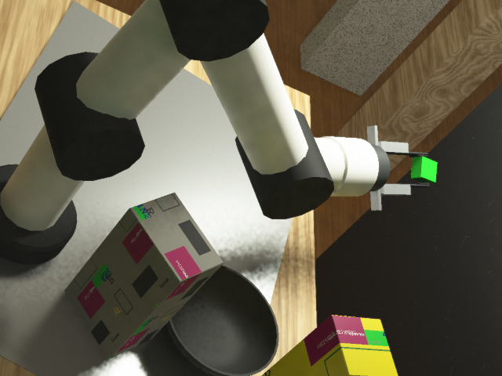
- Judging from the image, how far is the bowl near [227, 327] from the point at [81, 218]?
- 0.22m
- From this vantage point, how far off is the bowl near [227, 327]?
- 1.31m
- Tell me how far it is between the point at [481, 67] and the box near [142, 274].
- 1.91m
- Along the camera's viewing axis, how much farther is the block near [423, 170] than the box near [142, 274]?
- 0.34m
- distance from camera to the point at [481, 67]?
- 2.84m
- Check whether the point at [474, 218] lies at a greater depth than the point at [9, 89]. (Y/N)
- Y
